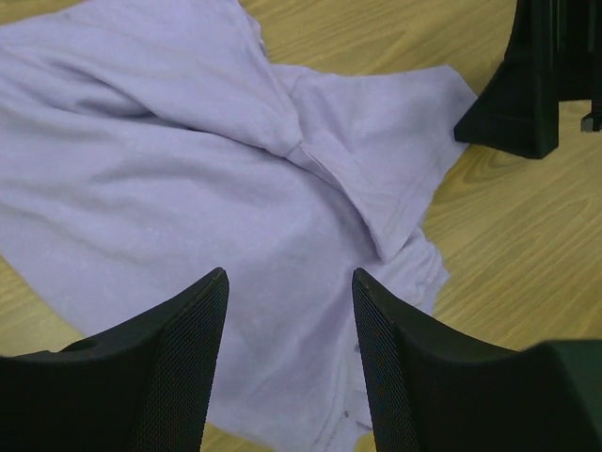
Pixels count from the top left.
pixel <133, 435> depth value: 2.8 in.
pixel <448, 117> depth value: 12.2 in.
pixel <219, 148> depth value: 8.6 in.
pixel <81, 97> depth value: 8.1 in.
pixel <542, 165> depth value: 12.8 in.
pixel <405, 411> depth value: 2.9 in.
